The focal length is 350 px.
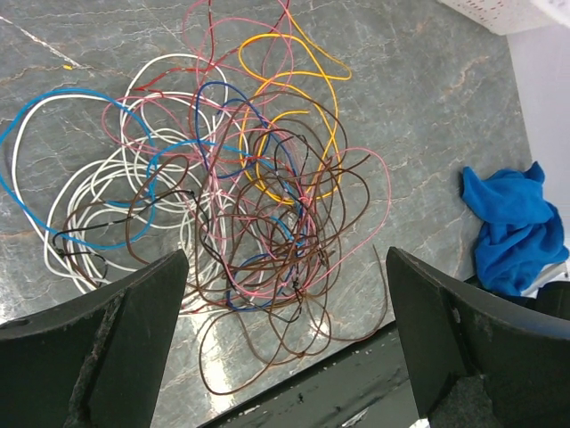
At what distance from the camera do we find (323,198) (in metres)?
0.37

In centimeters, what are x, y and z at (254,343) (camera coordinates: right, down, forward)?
(-3.2, 11.6, 31.5)

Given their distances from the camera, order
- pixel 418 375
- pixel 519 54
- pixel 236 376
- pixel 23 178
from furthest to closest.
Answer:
pixel 519 54 → pixel 236 376 → pixel 23 178 → pixel 418 375

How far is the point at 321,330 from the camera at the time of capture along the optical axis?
0.36m

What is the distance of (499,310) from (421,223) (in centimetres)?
39.6

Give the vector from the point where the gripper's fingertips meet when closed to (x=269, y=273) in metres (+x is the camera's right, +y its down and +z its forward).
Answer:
(-0.018, 0.036, 0.181)

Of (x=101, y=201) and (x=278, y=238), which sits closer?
(x=101, y=201)

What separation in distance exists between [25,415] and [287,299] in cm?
28.2

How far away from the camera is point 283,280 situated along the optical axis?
1.100 ft

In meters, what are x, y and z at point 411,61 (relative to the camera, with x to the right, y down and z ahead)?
(0.167, -0.211, 0.477)

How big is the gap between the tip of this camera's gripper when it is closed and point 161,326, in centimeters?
5.6

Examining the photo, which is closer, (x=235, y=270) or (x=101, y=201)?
(x=101, y=201)

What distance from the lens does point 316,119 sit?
1.240 feet

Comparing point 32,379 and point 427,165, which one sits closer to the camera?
point 32,379

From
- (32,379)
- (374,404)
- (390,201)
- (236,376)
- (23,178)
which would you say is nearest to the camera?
(32,379)

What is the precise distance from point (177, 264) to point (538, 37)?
0.78 metres

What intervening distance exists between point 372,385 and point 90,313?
0.37m

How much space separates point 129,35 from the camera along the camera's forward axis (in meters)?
0.28

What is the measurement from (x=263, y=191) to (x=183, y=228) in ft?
0.27

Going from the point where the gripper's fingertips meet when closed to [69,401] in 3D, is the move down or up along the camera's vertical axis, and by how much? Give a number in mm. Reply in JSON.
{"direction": "down", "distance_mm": 19}

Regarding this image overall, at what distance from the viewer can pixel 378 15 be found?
449 millimetres

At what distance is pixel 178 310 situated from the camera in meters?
0.14

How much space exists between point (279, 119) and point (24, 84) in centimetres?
20.6

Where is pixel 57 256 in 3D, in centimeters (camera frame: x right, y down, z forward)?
(-16.2, 2.9, 24.1)

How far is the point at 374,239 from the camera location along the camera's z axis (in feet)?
1.34

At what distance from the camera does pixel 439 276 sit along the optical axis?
107mm

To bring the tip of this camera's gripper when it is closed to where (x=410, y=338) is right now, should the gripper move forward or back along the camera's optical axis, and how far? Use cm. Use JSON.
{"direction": "back", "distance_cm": 2.8}
